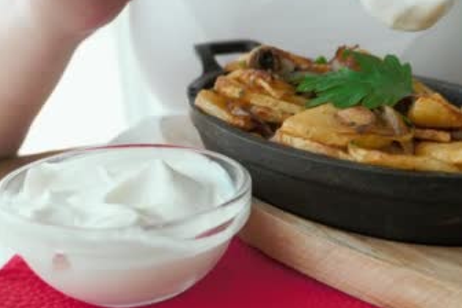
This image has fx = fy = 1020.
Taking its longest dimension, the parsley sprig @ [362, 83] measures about 6 cm.
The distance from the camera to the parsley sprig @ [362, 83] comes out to 51 cm.
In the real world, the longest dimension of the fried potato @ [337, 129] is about 6 cm.
